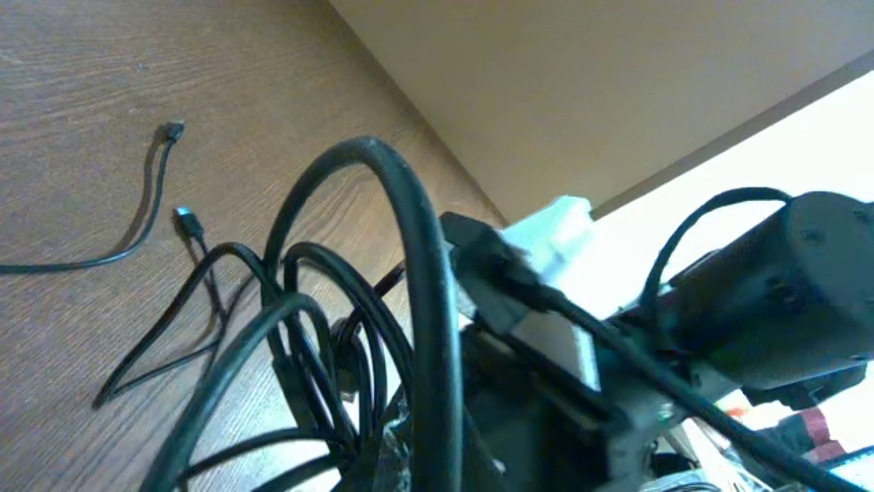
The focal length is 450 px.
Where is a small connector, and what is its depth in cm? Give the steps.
Location: (189, 227)
Endpoints: (178, 208), (194, 236)
Size in pixels = √((194 − 178)² + (236 − 208)²) = 32 px
Actual size ≈ 2.3 cm
Depth = focal length × actual size / size in pixels = 450 × 2.3 / 32 = 32.3 cm
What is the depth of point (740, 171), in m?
0.851
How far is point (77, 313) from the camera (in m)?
0.216
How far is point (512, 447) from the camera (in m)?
0.153
